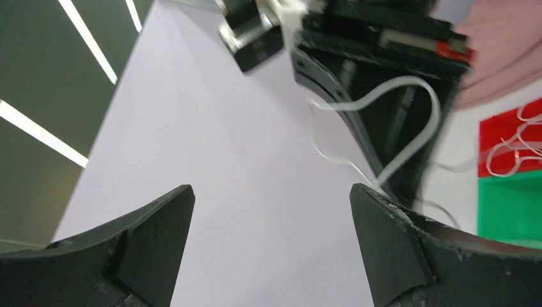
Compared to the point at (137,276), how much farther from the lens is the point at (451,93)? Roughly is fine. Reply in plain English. The gap is 7 centimeters.
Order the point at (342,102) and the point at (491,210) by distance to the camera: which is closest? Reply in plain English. The point at (342,102) is closer.
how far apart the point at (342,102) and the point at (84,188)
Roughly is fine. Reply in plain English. It comes to 75 centimeters.
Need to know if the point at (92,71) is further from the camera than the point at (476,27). yep
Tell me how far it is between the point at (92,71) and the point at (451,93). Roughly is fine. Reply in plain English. It's about 288 centimeters.
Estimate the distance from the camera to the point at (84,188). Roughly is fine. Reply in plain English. The point at (84,188) sits about 69 centimeters away.
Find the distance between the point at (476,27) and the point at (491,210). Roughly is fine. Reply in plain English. About 48 centimeters.
